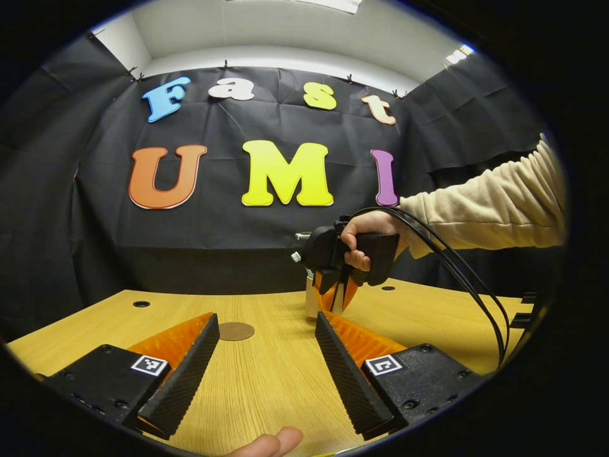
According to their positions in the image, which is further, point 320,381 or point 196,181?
point 196,181

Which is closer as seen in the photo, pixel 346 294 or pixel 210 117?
pixel 346 294

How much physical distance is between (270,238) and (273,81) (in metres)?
0.918

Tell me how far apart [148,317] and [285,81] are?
126.1cm

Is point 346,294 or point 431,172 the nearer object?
point 346,294

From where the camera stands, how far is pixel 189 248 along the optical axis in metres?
0.573

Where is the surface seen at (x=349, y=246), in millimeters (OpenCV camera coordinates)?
(74, 33, 325)

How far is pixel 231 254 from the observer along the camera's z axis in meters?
0.626

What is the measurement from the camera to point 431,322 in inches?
14.66

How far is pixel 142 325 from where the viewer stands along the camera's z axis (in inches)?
11.09

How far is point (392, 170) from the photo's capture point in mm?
870

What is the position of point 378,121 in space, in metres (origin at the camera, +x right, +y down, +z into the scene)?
(0.429, -0.651, 0.913)

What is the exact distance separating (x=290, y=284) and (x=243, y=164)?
51.8 centimetres

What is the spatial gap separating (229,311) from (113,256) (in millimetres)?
479

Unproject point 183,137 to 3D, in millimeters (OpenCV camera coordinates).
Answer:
(-444, -408, 604)

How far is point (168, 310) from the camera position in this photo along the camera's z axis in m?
0.400

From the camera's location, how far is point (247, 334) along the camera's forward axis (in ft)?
1.127

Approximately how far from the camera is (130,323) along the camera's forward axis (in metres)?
0.269

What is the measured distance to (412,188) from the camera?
3.037ft

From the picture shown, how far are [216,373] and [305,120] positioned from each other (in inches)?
39.64

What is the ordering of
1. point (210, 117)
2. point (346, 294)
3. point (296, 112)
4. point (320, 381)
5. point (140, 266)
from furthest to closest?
point (296, 112)
point (210, 117)
point (140, 266)
point (346, 294)
point (320, 381)

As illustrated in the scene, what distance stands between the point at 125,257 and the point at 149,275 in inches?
4.43

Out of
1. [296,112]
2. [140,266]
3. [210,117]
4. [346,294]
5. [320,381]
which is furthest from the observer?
[296,112]
